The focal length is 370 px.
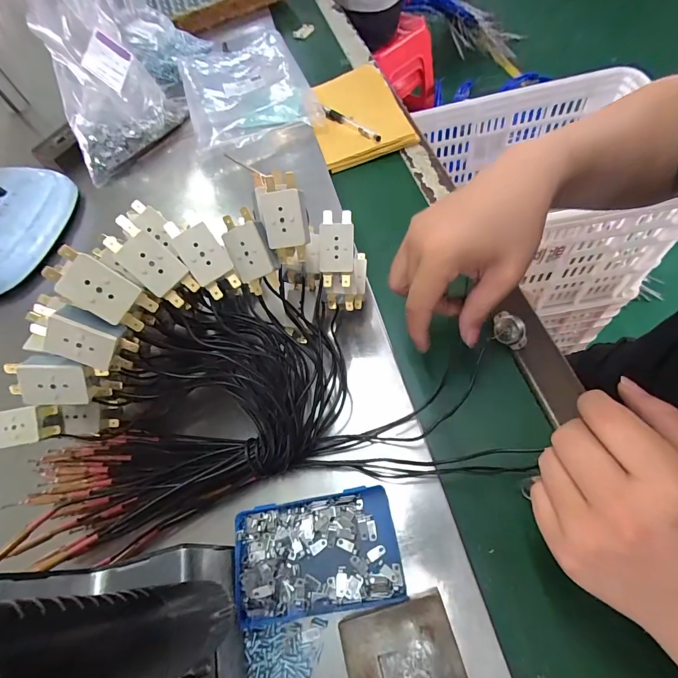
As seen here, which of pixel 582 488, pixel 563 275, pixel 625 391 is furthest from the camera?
pixel 563 275

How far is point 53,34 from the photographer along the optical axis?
1.703 ft

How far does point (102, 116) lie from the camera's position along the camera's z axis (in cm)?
54.0

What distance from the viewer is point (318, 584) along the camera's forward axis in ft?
0.835

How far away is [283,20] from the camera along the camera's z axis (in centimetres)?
80.7

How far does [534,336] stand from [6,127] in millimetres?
1029

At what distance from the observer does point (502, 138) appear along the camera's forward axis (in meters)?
0.867

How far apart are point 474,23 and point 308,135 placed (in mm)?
2276

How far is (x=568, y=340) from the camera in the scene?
1.011 metres

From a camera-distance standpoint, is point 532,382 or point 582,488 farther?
point 532,382

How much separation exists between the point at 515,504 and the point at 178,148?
0.652 metres

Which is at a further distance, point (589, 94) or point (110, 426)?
point (589, 94)

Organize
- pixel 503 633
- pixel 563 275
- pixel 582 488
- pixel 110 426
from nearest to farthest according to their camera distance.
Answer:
1. pixel 582 488
2. pixel 503 633
3. pixel 110 426
4. pixel 563 275

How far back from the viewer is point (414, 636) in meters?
0.215

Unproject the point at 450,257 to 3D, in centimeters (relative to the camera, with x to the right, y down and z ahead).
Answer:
(7.4, -5.4, 24.8)

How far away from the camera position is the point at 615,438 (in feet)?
0.602

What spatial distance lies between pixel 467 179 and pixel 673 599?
97.4 cm

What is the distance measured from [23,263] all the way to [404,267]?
48.6 cm

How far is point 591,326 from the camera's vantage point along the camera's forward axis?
37.06 inches

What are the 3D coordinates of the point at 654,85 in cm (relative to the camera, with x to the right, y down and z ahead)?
(26.4, -21.2, 31.3)

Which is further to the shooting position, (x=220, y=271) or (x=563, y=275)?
(x=563, y=275)

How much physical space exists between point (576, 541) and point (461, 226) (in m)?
0.189

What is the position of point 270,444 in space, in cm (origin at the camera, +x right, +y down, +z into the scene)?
(-5.2, 8.0, 28.5)
